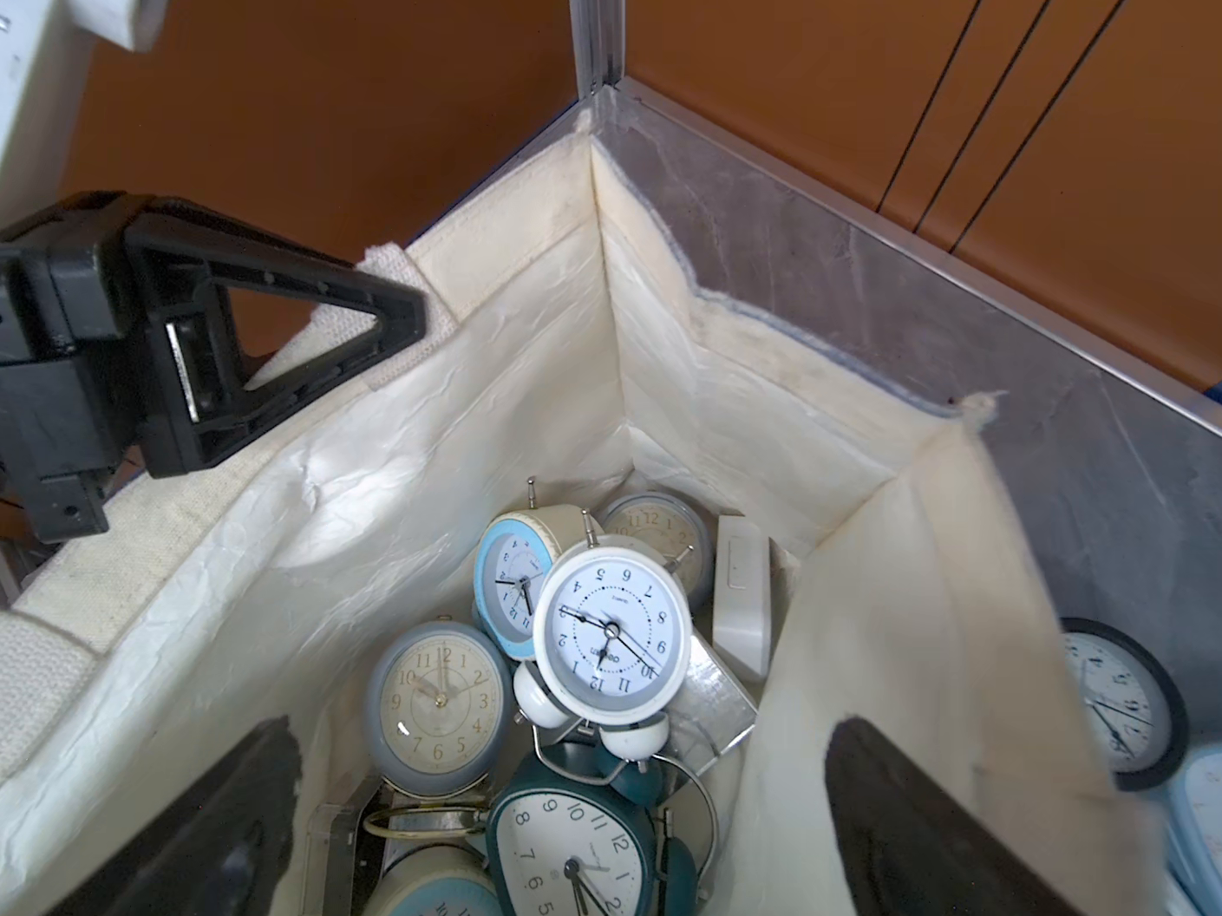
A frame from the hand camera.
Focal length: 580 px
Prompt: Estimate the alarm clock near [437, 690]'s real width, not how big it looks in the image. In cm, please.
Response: 8.2 centimetres.

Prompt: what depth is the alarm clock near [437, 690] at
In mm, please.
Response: 336 millimetres.

